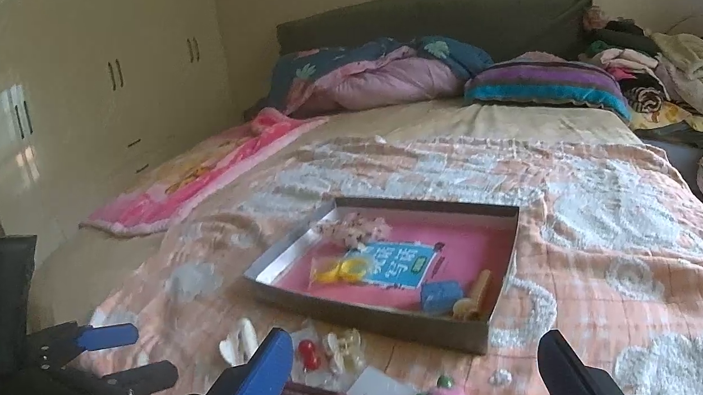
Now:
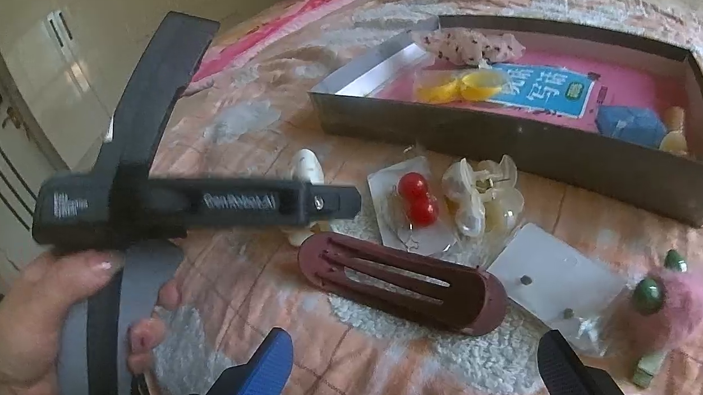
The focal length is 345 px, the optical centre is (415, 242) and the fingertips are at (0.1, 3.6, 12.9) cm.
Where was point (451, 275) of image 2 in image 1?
out of view
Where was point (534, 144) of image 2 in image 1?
[372, 320]
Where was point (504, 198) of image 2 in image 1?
[354, 353]
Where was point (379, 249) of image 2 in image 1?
[290, 383]
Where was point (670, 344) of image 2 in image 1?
out of view
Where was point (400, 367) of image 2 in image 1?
out of view
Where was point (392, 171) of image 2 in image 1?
[295, 336]
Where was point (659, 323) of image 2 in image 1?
out of view
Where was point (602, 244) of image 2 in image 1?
[414, 373]
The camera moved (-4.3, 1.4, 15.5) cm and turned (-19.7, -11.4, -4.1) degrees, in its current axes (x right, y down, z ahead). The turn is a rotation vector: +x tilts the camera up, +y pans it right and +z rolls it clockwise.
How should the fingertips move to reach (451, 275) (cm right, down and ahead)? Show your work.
Same point in image 1: out of view, so can't triangulate
Depth: about 15.5 cm
Right of the camera = (x - centre x) * depth / focal length = (451 - 415) * 15.5 / 345 = 1.6 cm
Down from the camera = (y - centre y) * depth / focal length = (275 - 242) * 15.5 / 345 = 1.5 cm
From the fingertips = (right, down, depth) - fingertips = (1.6, 1.5, 15.5) - (0.1, 3.6, 12.9) = (1.5, -2.1, 2.6) cm
Between the fingers? no
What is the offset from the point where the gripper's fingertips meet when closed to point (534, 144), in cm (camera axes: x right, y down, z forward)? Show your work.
Same point in image 1: (372, 320)
Lens distortion: too large to triangulate
Depth: about 17.9 cm
Right of the camera: about 6.6 cm
Down from the camera: about -5.5 cm
From the fingertips = (right, down, depth) - fingertips = (6.6, -5.5, 17.9) - (0.1, 3.6, 12.9) = (6.5, -9.1, 5.0) cm
Between the fingers? no
